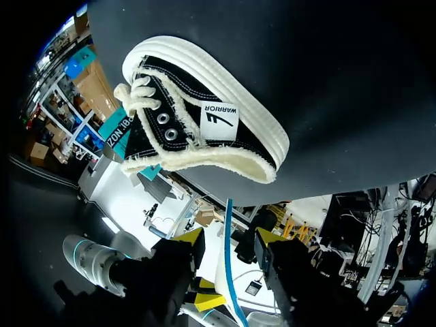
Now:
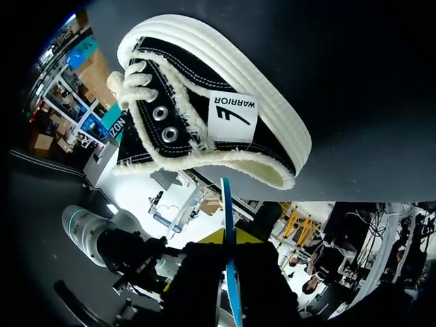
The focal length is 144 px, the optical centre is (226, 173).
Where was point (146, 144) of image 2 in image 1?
[152, 141]
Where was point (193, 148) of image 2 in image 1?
[189, 143]
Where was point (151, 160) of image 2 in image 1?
[156, 154]
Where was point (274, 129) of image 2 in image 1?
[253, 129]
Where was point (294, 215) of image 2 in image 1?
[290, 223]
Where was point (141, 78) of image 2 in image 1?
[146, 90]
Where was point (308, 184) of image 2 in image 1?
[291, 179]
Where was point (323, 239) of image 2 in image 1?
[320, 243]
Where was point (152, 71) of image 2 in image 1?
[155, 85]
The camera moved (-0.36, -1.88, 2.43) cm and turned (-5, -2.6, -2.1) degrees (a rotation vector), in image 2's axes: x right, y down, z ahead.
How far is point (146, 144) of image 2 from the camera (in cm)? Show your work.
Match in image 1: (152, 141)
Lens distortion: too large to triangulate
Estimated depth ≈ 8.0 cm
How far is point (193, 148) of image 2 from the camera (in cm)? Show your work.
Match in image 1: (189, 143)
Lens distortion: small
Without the rotation = (189, 143) rotated by (5, 2.6, 2.1) degrees = (197, 129)
Shift in y = 129 − 148 = -19 px
Pixels from centre = 129 − 173 = -44 px
Depth = (focal length × move down − pixels from centre × move ahead) / shift = (144 × (-1.88) − (-44) × 2.43) / (-19) = (-270.72 − (-106.92)) / (-19) = -163.8 / (-19) = 8.6 cm
